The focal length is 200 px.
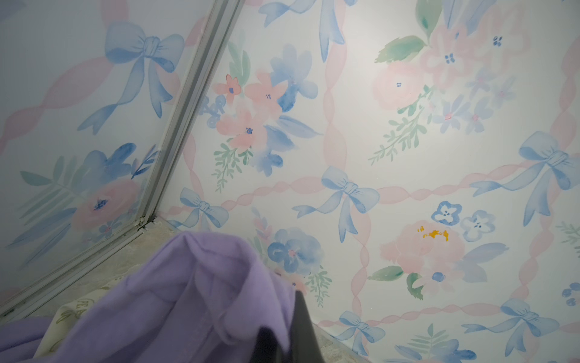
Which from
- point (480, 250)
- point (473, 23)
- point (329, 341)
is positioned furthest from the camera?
point (329, 341)

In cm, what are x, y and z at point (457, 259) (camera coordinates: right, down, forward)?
(42.4, 16.9, 49.8)

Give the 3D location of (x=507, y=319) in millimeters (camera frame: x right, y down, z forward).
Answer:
(579, 325, 526)

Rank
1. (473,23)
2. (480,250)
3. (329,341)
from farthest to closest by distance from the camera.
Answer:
(329,341)
(480,250)
(473,23)

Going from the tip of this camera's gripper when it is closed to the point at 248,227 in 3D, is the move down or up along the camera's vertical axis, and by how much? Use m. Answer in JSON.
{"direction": "down", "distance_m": 0.057}

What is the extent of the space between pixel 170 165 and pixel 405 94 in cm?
55.0

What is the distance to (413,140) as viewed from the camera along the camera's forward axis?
1.410 feet

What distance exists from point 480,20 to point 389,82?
16.2 cm

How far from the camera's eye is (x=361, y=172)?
0.47 m

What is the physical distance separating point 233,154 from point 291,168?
0.483ft

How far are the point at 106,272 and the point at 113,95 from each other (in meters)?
0.34

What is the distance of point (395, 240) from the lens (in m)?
0.51

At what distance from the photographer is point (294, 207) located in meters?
0.52

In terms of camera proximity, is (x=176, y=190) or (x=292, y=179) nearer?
(x=292, y=179)

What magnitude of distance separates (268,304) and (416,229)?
516mm

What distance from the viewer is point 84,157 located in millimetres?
312

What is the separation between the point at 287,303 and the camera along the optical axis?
87 millimetres

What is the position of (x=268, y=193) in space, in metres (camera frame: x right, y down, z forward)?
(-0.045, 0.020, 0.517)

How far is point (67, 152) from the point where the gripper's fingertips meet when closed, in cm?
37.1

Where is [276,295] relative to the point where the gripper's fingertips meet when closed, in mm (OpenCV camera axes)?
(-3, -2, 1)

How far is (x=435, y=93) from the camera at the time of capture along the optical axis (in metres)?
0.40

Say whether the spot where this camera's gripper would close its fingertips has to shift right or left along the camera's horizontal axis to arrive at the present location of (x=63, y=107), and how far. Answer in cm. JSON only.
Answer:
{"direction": "left", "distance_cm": 27.0}

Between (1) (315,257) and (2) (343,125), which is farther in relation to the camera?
(1) (315,257)

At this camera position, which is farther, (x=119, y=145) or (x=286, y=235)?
(x=286, y=235)

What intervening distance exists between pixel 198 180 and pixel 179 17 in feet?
1.06

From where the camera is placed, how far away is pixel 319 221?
52.3 cm

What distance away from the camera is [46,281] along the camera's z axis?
14.92 inches
